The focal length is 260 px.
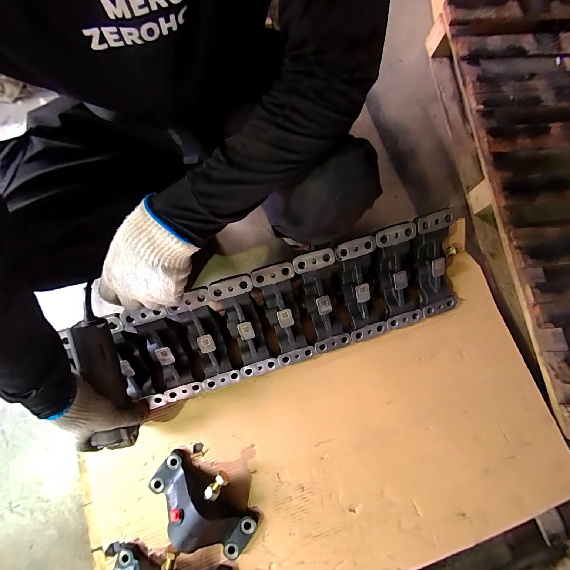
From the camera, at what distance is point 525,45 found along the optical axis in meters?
0.792

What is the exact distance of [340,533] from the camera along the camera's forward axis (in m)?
0.524

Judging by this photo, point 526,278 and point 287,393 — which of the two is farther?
point 526,278

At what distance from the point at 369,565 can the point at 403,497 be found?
140mm

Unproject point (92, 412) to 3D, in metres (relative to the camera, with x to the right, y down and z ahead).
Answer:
(-0.280, 0.185, 0.382)

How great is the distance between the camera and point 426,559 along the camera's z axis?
506mm

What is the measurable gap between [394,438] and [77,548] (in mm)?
787

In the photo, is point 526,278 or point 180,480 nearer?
point 180,480

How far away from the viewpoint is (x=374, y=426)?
57.3cm

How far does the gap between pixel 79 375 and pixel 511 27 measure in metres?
1.449

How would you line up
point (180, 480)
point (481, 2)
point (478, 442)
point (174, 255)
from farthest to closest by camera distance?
point (481, 2), point (478, 442), point (180, 480), point (174, 255)

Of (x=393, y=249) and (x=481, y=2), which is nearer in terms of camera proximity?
(x=393, y=249)

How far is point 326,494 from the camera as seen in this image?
1.768 ft

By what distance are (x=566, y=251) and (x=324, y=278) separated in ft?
2.508

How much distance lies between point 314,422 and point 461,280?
491 mm

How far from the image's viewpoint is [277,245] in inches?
30.16

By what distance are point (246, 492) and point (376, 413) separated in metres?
0.318

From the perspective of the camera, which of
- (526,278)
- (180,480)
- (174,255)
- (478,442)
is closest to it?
(174,255)

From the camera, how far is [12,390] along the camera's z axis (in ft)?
1.034

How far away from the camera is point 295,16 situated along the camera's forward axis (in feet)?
0.692

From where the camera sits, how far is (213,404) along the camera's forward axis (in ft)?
1.919

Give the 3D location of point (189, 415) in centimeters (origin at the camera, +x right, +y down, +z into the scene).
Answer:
(-20.8, 28.5, 57.4)

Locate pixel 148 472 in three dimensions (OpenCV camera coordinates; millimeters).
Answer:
(-281, 386, 542)
